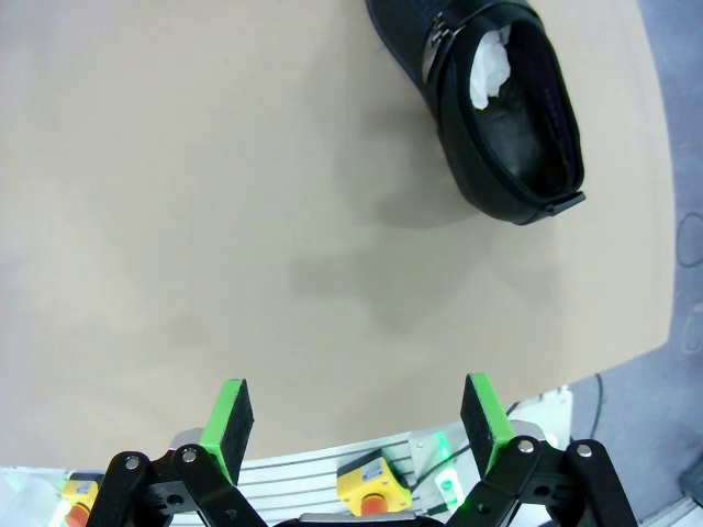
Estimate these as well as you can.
> What's the depth of the surface at (411, 64) in this frame in centimeters? Number only.
23.9
> Depth to the surface at (597, 488), please. (Unit: centimeters) Number only.
7.0
> Need depth of the surface at (465, 371) from the camera. (Unit: centimeters) Number only.
32.7
> Give the depth of the surface at (655, 83) relative to the camera. (Unit: centimeters) Number only.
26.4
> Can you measure the surface at (411, 64) to the surface at (597, 488) in centimeters? Number only.
25.3
> 36 cm: is the surface at (427, 512) farther than that from the camera? (yes/no)
Yes
